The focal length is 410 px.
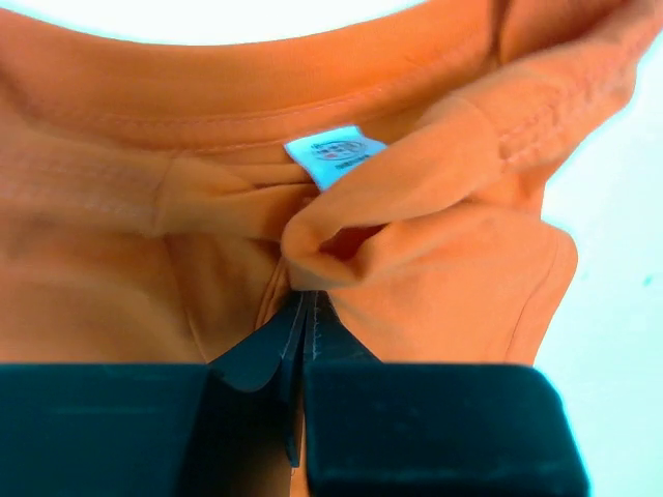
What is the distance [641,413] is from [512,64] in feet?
0.909

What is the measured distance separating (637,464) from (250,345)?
1.218 ft

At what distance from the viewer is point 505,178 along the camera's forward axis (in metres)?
0.161

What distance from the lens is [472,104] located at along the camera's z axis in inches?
5.52

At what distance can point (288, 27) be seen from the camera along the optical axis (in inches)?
4.73

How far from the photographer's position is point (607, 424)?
272 millimetres

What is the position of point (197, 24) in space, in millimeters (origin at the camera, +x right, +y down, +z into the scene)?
(-35, -63, 111)

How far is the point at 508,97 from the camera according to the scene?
142 millimetres

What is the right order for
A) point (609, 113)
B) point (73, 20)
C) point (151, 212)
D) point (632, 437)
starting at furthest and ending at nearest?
point (632, 437) > point (609, 113) > point (151, 212) > point (73, 20)

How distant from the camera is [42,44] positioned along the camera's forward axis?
0.104 meters

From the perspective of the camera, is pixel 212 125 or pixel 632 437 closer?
pixel 212 125

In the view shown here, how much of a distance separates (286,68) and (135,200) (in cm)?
6.2

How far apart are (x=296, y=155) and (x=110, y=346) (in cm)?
9.1

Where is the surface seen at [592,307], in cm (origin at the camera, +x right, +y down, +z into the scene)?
(14.4, 2.9, 21.7)

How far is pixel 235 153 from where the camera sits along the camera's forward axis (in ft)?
0.437

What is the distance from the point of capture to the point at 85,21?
104mm

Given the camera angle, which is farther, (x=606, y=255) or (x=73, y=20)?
(x=606, y=255)
